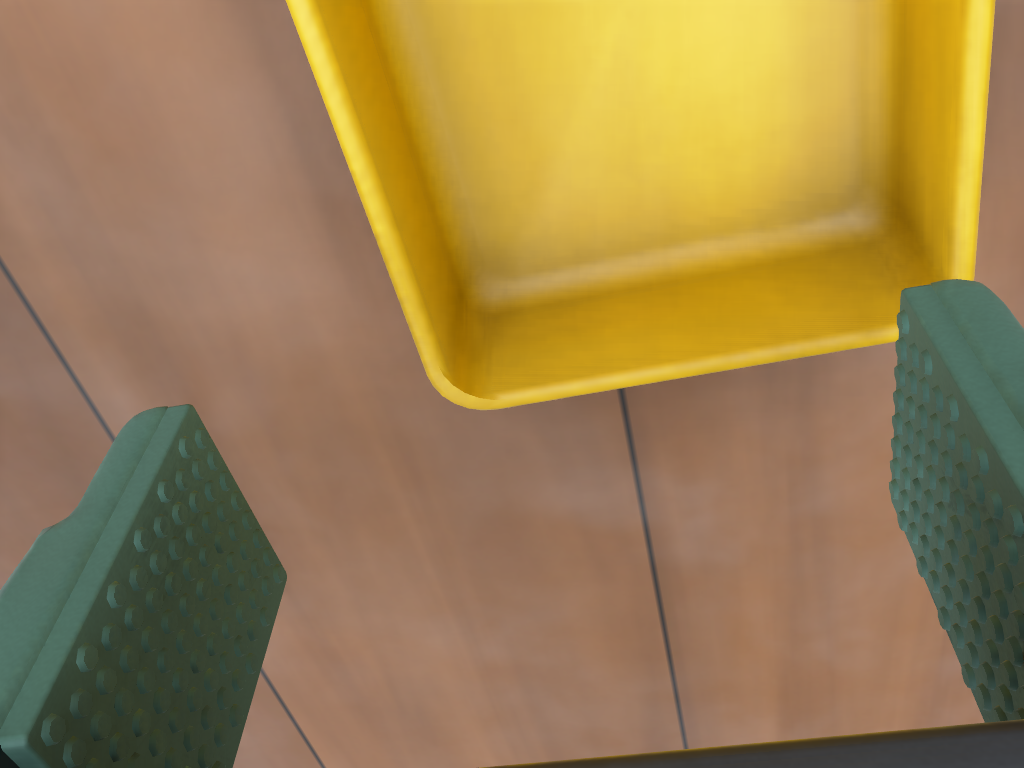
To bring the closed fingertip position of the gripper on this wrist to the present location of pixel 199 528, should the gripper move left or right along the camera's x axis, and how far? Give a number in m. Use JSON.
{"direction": "left", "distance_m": 0.048}

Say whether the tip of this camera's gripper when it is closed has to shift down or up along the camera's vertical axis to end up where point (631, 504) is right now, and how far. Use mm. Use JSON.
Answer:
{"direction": "down", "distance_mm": 20}

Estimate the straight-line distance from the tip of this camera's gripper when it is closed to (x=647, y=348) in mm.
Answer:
36

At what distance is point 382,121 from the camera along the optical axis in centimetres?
14.1

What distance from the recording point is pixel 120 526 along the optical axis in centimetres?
10.8

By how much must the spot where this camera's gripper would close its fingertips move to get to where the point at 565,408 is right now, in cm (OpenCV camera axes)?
(0.6, -0.4, 7.4)

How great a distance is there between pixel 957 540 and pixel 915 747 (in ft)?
0.166

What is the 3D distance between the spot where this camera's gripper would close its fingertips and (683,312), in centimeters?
4.7

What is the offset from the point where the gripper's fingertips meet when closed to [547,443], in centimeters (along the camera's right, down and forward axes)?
(0.3, 0.4, 8.0)

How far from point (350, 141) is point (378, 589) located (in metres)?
0.147

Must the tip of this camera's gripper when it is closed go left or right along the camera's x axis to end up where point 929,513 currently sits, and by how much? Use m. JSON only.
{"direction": "right", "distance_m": 0.047}

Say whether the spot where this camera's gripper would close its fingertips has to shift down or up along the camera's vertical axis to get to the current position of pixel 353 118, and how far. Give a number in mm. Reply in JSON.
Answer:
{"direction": "up", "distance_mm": 47}

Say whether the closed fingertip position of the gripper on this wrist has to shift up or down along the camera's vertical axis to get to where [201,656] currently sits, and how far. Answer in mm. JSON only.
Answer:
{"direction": "down", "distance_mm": 26}

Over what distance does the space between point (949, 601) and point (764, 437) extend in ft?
0.323

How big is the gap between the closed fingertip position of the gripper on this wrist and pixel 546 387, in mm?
28

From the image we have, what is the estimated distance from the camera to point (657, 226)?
0.562 ft

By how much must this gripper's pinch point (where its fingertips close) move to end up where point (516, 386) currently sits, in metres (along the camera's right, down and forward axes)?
(-0.005, -0.009, 0.028)

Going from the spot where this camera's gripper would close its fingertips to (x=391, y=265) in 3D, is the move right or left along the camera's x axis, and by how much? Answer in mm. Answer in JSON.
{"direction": "left", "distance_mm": 25}

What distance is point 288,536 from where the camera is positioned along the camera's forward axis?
233 millimetres

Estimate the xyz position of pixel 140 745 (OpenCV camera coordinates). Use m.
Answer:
(-0.043, 0.041, 0.104)
